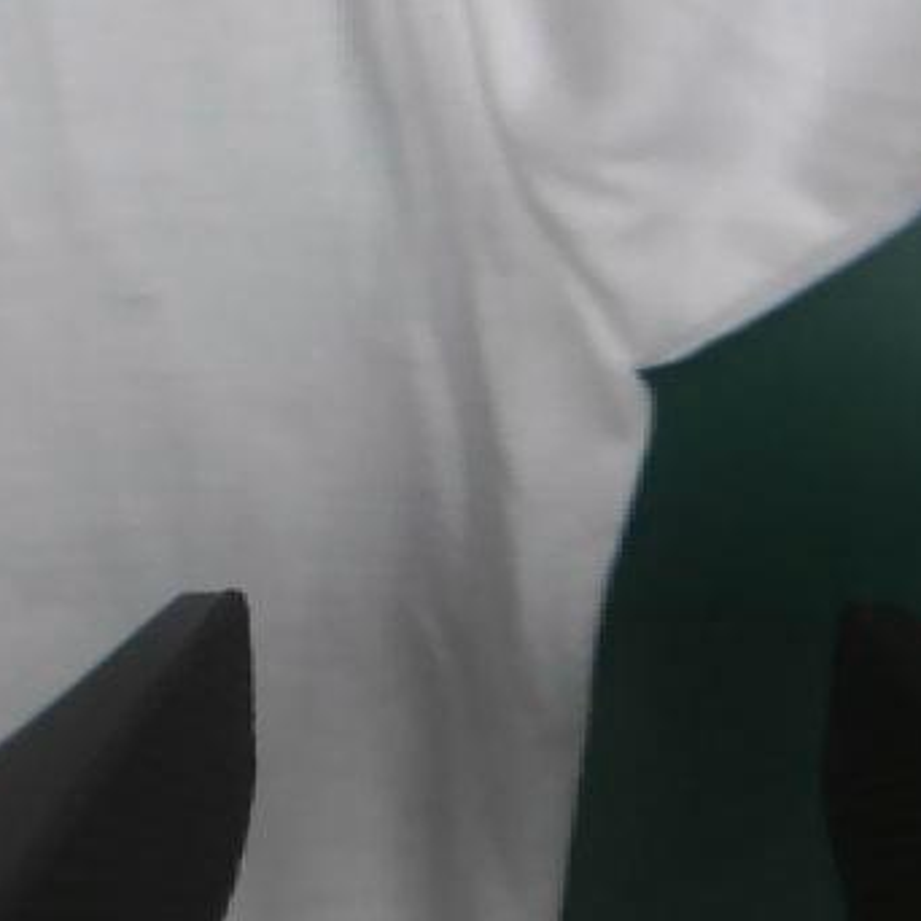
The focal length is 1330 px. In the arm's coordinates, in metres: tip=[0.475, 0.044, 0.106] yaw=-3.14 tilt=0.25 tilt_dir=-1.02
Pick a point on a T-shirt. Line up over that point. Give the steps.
T-shirt: pixel (74, 165)
Spot straight below the gripper: (563, 613)
Gap right in the picture ~ -0.055 m
Gap up in the picture ~ 0.046 m
Picture right, in the arm's axes = (cos(yaw), sin(yaw)) = (cos(-3.14), sin(-3.14)) = (-1.000, -0.002)
Picture up, in the arm's axes = (-sin(yaw), cos(yaw)) = (0.002, -1.000)
Move = gap right * picture right + gap up * picture up = -0.055 * (-1.000, -0.002) + 0.046 * (0.002, -1.000) = (0.055, -0.046) m
Goal = tip + move = (0.475, 0.044) + (0.055, -0.046) = (0.530, -0.002) m
Distance to move = sqrt(0.055**2 + (-0.046)**2) = 0.072 m
Lined up before moving (within 0.02 m)? 0.072 >= 0.02, so no
